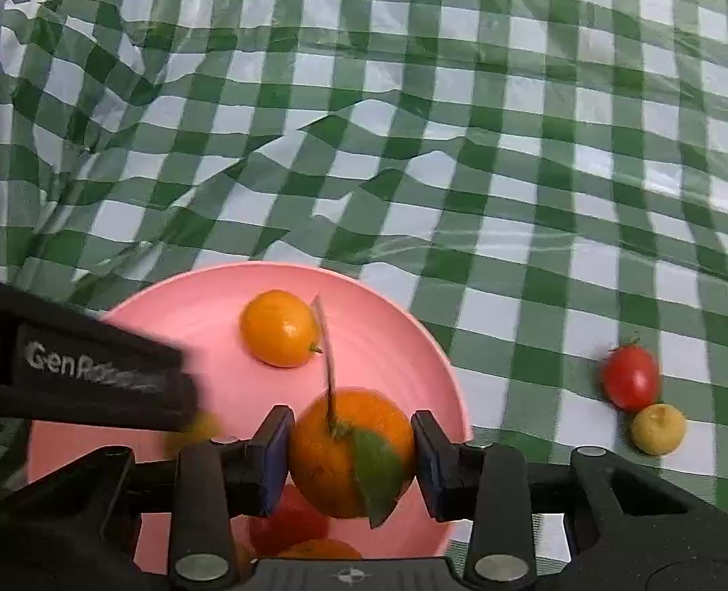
Prompt: Give the depth of the spot at column 596, row 165 relative to the camera. Answer in cm.
Response: 36.2 centimeters

Prompt: Along the viewing direction, how far away is the spot at column 1, row 466? Answer in cm.
Response: 19.5 centimeters

Prompt: hey which is further back, the spot at column 438, row 276 or the spot at column 20, row 513
Response: The spot at column 438, row 276

Prompt: Give me the direct distance from the spot at column 331, row 147 to the spot at column 474, row 68. Answer in cm.
Response: 15.0 centimeters

Prompt: If I'm looking through this camera, how far away is the spot at column 331, row 147? Answer in cm.
Response: 37.4 centimeters

Prompt: What's the as-the-crow-flies distance from the spot at column 438, row 276 to the spot at column 1, row 466? Answer in cm.
Response: 26.7 centimeters

Prompt: What's the depth to the spot at column 400, row 63? Answer in cm.
Response: 41.5 centimeters

